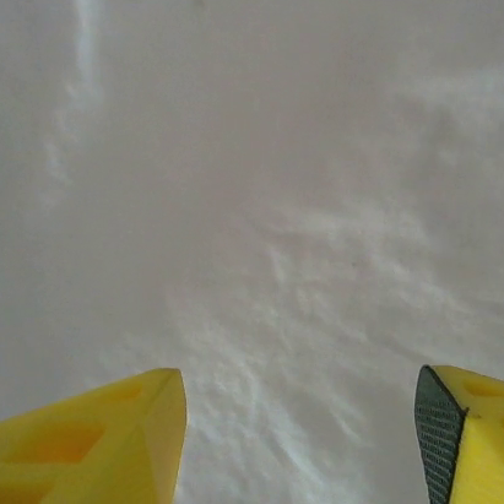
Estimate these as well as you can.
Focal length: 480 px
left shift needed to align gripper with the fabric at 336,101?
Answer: Nope
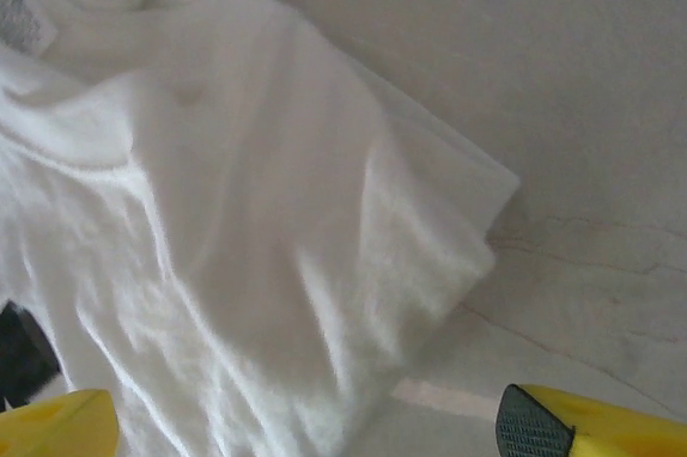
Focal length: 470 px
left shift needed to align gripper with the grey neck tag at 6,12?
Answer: Yep
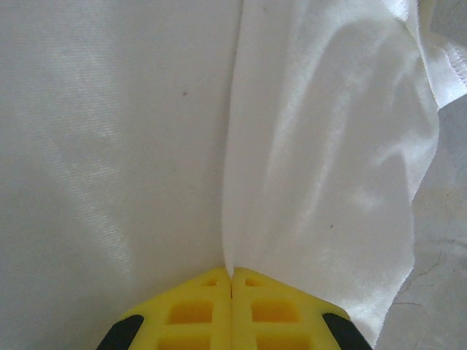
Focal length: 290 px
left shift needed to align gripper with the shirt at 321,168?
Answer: Nope
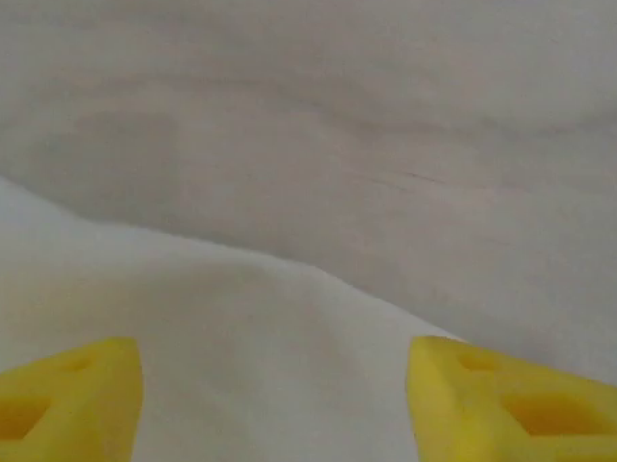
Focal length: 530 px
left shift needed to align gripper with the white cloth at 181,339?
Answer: Yep
